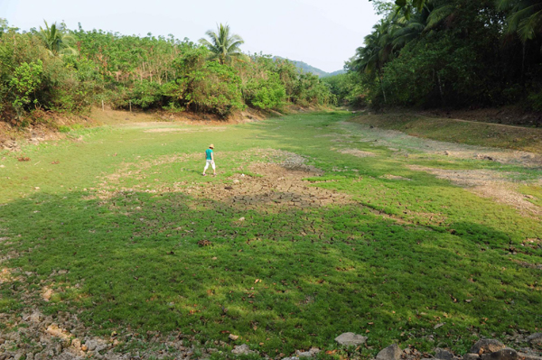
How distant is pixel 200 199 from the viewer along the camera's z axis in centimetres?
1115

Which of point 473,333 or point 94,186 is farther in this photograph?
point 94,186

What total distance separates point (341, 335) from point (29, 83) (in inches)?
1020

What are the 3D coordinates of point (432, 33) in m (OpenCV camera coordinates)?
(17.44, -15.83, 33.19)

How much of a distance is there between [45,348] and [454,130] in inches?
1109

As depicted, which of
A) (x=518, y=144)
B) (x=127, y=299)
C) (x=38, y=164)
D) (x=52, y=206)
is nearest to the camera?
(x=127, y=299)

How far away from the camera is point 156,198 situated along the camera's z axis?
36.7ft

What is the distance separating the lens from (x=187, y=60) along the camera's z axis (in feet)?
135

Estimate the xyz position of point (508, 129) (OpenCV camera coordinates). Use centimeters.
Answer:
(1629, -348, 2108)

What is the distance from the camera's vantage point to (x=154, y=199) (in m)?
11.1

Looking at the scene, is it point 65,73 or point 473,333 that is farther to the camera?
point 65,73

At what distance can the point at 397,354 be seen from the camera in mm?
4031

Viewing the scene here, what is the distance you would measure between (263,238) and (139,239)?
3.17 m

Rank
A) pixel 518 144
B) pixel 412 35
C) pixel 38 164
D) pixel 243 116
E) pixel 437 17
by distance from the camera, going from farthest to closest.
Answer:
pixel 243 116 → pixel 412 35 → pixel 437 17 → pixel 518 144 → pixel 38 164

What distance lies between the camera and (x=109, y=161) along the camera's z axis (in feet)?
56.2

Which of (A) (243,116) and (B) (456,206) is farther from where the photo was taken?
(A) (243,116)

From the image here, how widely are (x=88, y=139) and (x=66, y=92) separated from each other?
14.4 feet

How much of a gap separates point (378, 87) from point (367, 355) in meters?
47.8

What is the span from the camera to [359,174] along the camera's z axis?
1461 centimetres

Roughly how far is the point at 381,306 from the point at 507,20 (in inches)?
1126

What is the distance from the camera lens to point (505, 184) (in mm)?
12141

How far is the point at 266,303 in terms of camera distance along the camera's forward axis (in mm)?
5395

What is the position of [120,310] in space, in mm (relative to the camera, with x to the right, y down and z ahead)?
(-2531, 2205, 5164)
